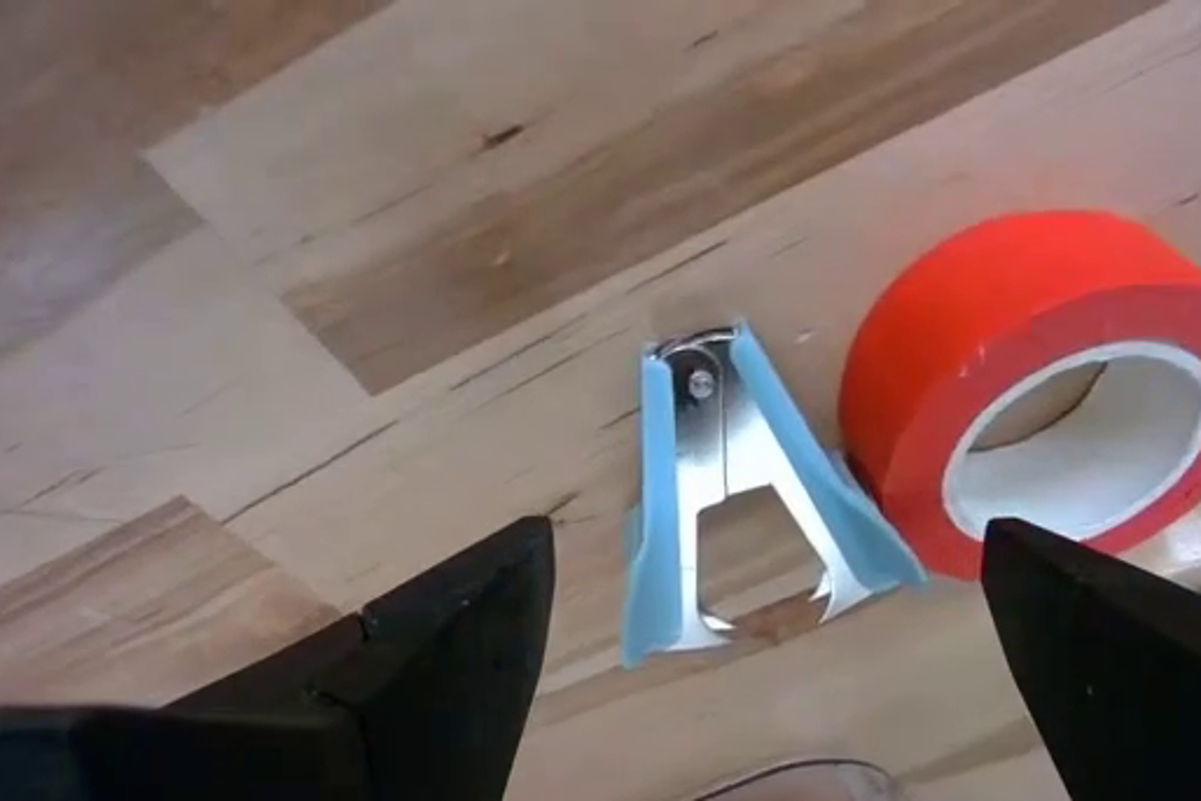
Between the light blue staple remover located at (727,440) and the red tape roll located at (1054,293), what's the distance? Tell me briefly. It's about 0.054 metres.
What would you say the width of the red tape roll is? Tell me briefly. Best guess: 0.057 metres.
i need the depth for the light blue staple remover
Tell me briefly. 0.127 metres, roughly.
